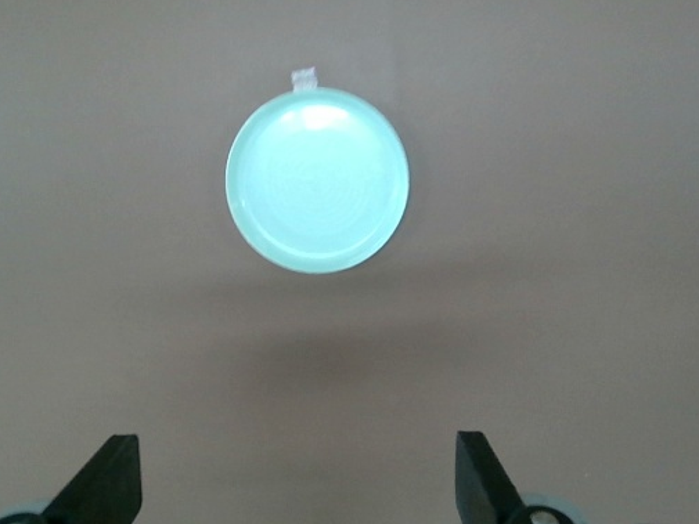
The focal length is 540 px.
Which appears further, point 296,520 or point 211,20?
point 296,520

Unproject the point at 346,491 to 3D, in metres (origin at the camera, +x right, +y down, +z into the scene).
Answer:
(-0.004, 0.257, 0.609)

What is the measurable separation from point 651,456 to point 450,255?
0.32 metres

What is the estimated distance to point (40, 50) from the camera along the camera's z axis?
52.5 centimetres

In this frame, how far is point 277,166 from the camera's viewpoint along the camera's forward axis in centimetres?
54.4

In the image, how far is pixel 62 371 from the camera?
585mm

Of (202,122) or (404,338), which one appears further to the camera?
(404,338)

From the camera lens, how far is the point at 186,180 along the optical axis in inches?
21.62

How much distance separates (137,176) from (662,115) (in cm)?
53.7

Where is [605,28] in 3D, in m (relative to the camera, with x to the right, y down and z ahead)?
(0.252, -0.230, 0.523)

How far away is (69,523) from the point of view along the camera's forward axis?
0.11 metres

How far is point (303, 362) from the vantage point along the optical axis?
0.58 meters

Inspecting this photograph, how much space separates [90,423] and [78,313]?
128 millimetres

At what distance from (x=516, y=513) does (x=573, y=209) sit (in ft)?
1.62

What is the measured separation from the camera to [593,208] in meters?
0.56

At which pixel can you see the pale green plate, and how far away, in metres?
(319, 184), 0.547 metres

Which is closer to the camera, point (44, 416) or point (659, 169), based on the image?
point (659, 169)

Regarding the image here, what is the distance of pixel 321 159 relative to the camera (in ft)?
1.78
